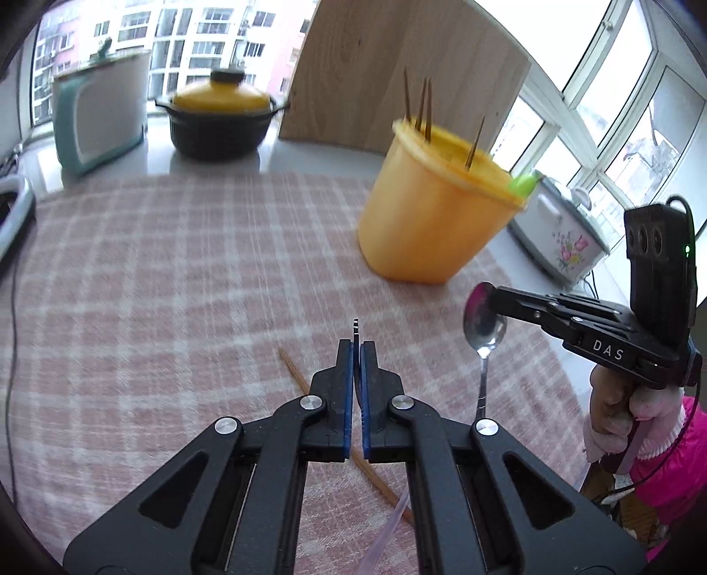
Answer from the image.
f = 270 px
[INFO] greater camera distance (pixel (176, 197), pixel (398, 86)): pixel (398, 86)
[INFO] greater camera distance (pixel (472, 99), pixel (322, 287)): pixel (472, 99)
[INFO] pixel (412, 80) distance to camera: 41.4 cm
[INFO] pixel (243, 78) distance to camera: 27.1 cm
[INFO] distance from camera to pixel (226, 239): 23.9 cm
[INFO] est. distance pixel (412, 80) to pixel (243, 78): 31.9 cm
